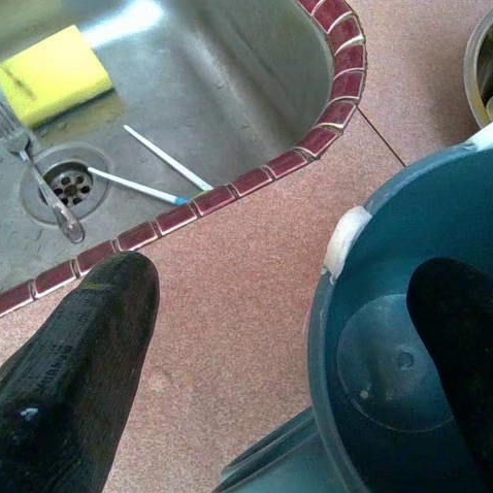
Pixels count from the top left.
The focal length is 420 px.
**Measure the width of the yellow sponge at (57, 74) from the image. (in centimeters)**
9.0 centimeters

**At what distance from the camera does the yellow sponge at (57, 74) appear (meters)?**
0.388 meters

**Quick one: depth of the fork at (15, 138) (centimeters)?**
39.1 centimeters

